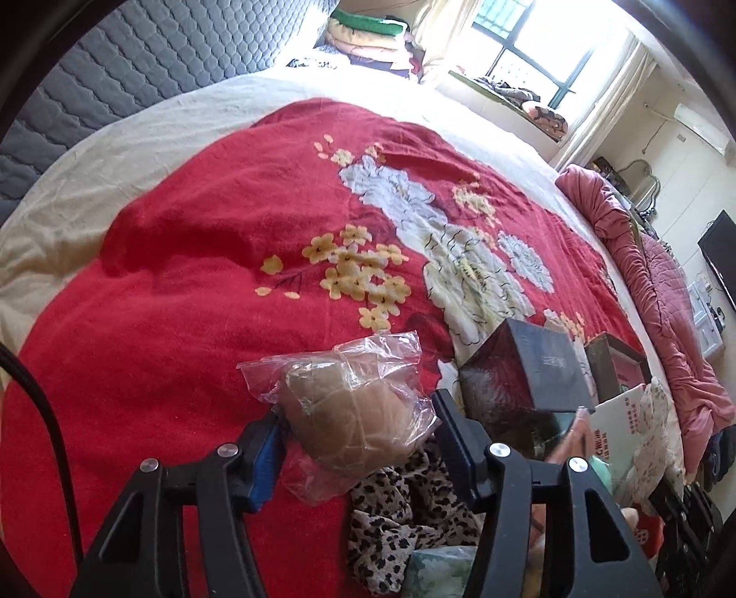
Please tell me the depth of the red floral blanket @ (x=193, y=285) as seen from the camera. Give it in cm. 16.6
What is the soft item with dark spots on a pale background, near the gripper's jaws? A leopard-print cloth
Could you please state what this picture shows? A black gripper holds a round, light brown object in a clear plastic bag above a bed with a red floral cover, on which boxes and other assorted items are lying.
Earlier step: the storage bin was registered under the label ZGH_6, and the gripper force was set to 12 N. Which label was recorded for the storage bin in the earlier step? The storage bin was registered under the label ZGH_6.
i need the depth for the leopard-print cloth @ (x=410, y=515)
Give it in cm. 12.9
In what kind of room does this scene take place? A bedroom
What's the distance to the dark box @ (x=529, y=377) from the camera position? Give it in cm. 14.8
